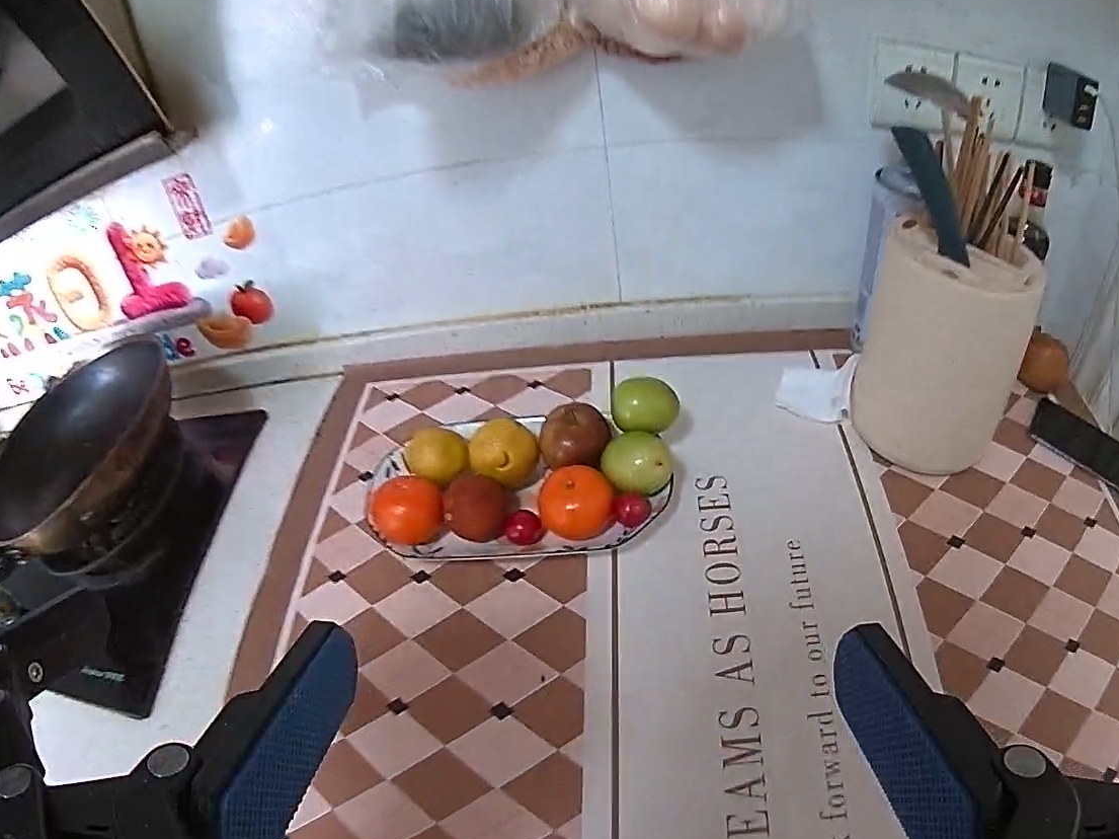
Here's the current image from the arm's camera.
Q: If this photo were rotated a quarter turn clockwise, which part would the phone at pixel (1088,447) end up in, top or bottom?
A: bottom
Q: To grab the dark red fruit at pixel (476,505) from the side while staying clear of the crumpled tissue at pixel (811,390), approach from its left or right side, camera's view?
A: left
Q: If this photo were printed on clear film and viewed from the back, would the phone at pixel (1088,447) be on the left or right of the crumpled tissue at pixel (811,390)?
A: left
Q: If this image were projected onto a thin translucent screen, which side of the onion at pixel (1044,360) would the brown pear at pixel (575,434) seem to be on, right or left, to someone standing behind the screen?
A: right
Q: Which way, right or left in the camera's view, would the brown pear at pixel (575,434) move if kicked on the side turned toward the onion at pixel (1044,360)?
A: left
